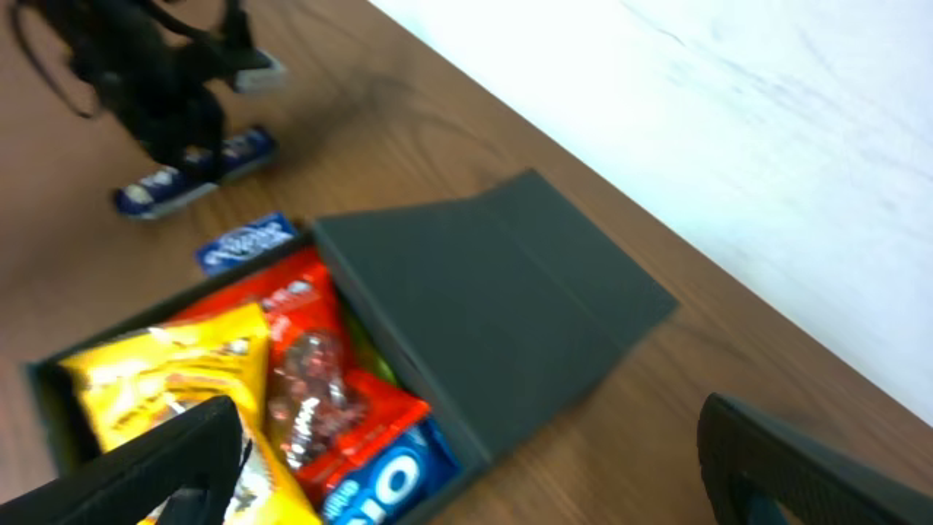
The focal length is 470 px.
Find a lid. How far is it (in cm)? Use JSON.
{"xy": [503, 299], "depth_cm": 37.8}
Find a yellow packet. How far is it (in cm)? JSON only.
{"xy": [161, 371], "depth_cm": 27.6}
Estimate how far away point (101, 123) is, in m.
0.475
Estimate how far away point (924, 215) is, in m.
0.339
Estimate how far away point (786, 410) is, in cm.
37.7
